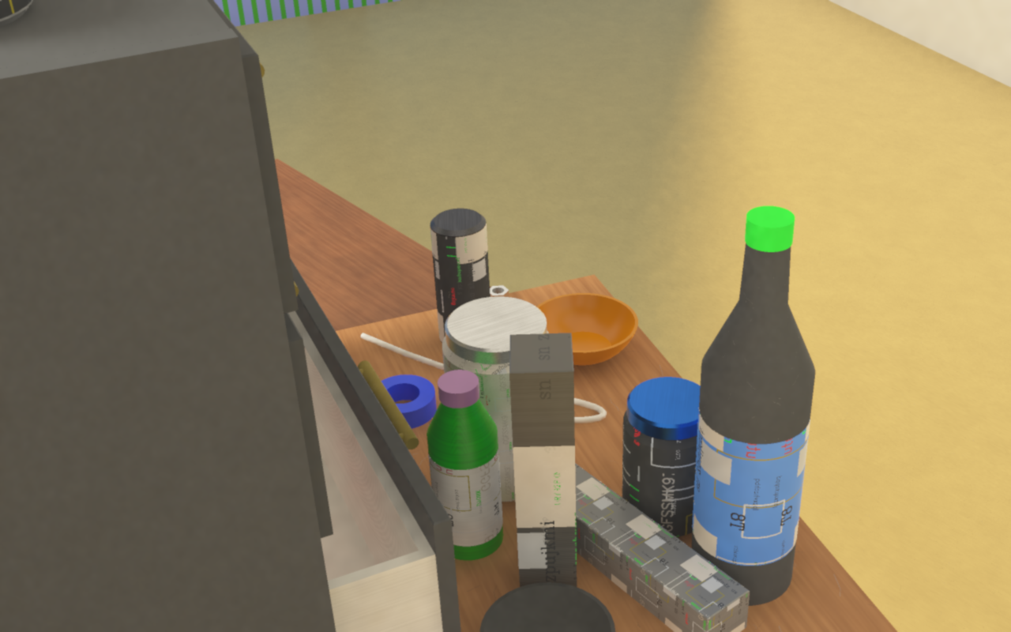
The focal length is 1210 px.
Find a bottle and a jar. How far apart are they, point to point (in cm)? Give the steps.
Bottle: at (466, 466), depth: about 88.8 cm
Jar: at (662, 451), depth: about 89.7 cm
Difference in the image plane: about 14.6 cm
Depth difference = 89.7 - 88.8 = 0.9 cm
Total distance = sqrt(difference in the image plane^2 + depth difference^2) = sqrt(14.6^2 + 0.9^2) = 14.6 cm
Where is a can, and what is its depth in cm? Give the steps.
Position in the image: (459, 261)
Edges: (434, 276), (488, 272)
Size in pixels = sqrt((488 - 434)^2 + (276 - 272)^2) = 54 px
Real size: about 5.1 cm
Distance = focal length * real size / size in pixels = 1210 * 5.1 / 54 = 114.3 cm
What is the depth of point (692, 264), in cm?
277.2
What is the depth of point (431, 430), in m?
0.894
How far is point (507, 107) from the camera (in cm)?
360.8
